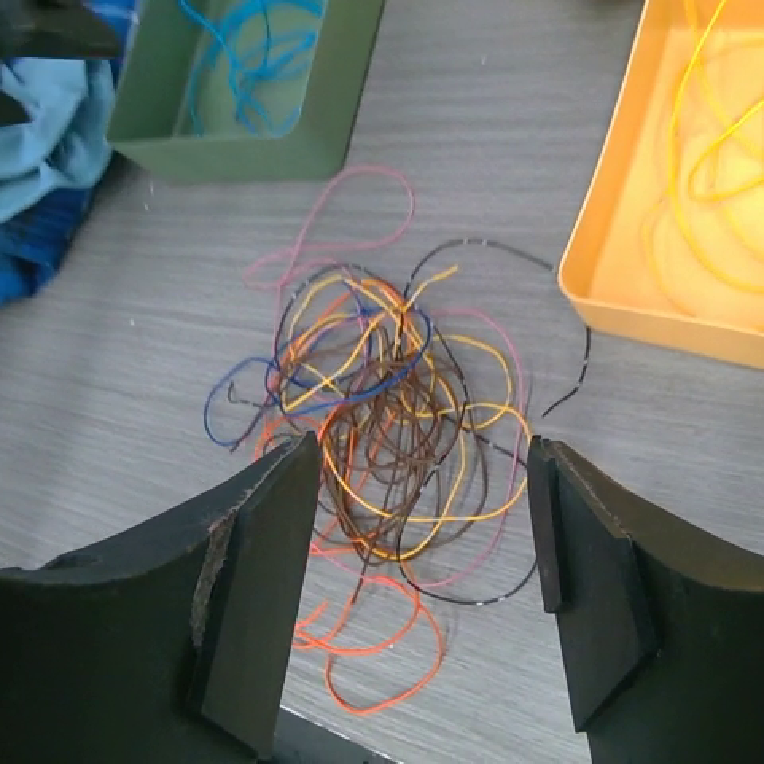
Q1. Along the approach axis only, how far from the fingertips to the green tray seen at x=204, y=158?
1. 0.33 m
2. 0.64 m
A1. 1

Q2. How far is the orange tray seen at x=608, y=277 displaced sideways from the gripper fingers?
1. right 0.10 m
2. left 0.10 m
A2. 1

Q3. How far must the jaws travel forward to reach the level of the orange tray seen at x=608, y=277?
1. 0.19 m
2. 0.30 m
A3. 1

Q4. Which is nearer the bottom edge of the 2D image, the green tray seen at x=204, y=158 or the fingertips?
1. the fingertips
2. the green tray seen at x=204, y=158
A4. 1

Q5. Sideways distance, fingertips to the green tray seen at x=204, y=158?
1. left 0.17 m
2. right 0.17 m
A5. 1

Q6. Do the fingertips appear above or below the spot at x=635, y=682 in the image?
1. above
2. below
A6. 1

